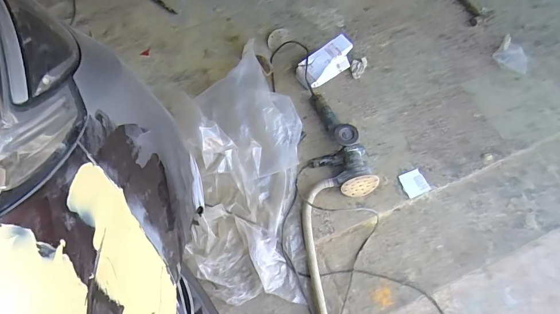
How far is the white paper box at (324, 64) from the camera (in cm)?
157.4
